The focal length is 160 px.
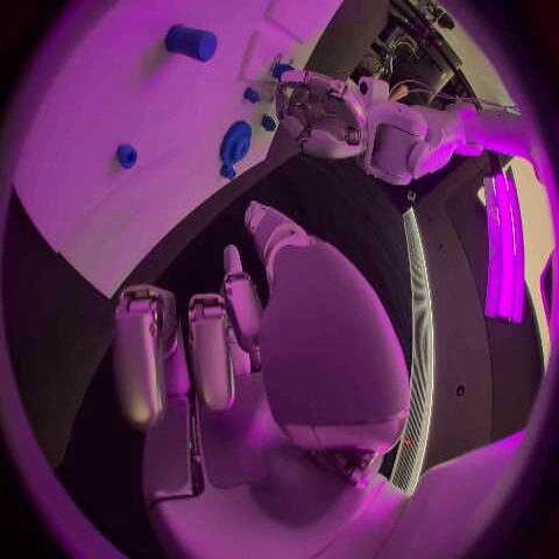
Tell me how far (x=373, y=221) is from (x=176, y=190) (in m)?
1.53

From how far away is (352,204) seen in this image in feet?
3.92

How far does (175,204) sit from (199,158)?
0.193 ft

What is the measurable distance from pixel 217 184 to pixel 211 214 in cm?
7.5

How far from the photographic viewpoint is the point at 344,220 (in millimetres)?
1060

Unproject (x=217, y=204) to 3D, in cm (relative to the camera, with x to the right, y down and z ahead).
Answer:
(-12.4, -12.8, 30.7)

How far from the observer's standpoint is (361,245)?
105.1 centimetres

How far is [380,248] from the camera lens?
45.32 inches

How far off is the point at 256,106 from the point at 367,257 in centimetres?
110.1

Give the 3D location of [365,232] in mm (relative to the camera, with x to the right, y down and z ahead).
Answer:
(723, -306, 1128)

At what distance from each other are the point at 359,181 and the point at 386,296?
3.505 feet

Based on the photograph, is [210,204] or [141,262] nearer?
[141,262]

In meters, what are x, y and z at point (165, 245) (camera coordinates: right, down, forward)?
(-0.181, -0.046, 0.221)

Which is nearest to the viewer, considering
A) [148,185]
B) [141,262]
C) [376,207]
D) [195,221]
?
[148,185]

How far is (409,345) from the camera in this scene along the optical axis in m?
0.94

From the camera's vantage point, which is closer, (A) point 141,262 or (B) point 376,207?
(A) point 141,262

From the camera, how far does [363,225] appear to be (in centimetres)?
115.8

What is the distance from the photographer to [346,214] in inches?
43.34

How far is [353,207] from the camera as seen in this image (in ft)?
3.87

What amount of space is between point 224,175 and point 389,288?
4.169ft

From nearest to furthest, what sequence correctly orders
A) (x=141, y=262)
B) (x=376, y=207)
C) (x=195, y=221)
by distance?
(x=141, y=262) → (x=195, y=221) → (x=376, y=207)

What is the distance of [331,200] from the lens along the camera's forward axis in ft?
3.54

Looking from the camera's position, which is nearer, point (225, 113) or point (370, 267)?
point (225, 113)
